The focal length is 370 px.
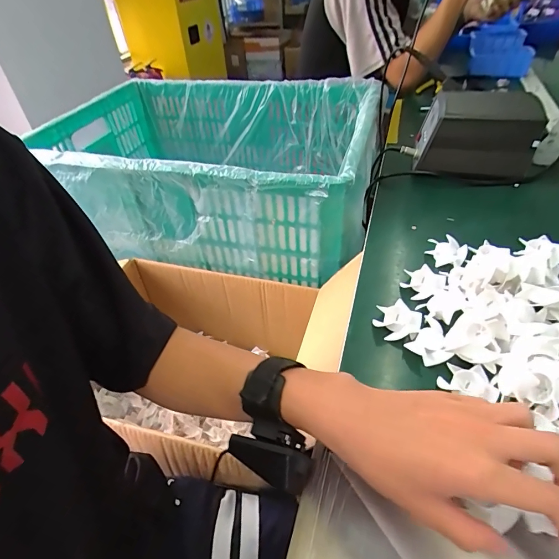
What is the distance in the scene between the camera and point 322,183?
1.758ft

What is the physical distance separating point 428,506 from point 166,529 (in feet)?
0.93

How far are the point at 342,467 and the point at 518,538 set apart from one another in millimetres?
121

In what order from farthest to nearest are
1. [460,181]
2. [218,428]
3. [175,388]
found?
[218,428] > [460,181] > [175,388]

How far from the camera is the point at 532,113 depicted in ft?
1.95

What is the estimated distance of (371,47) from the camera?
0.89 m

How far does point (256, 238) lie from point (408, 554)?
1.615 feet

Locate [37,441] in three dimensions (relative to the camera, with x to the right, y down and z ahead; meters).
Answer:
(-0.149, 0.100, 0.230)

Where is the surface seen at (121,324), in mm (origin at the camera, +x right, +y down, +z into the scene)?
(-131, 37, 308)

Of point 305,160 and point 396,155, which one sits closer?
point 396,155

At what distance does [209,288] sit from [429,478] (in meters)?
0.56

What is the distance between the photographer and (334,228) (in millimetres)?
593

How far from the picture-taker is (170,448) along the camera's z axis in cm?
47.9

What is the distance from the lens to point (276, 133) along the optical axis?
3.128 ft

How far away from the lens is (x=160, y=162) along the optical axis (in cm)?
59.5

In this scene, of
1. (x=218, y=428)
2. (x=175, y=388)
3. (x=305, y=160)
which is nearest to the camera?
(x=175, y=388)

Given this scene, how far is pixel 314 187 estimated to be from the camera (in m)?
0.54

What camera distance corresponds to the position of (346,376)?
0.28m

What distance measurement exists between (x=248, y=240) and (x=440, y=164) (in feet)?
1.16

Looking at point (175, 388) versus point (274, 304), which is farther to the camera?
point (274, 304)

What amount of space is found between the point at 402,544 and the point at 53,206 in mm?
333

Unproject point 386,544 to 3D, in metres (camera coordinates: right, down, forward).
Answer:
(0.073, 0.182, 0.255)

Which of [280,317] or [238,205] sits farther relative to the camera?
[280,317]
